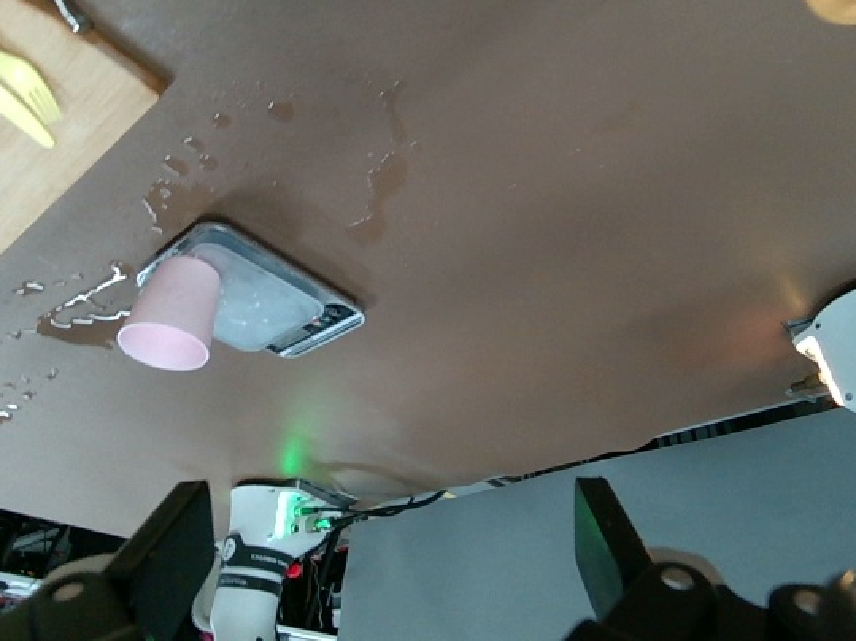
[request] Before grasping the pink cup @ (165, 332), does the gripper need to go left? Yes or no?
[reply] yes
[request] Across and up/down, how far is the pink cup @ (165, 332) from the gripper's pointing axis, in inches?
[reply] 8.5in left, 1.6in down
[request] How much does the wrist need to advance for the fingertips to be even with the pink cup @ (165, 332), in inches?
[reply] 14.0in
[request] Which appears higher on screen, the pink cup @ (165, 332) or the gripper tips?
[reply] the pink cup @ (165, 332)
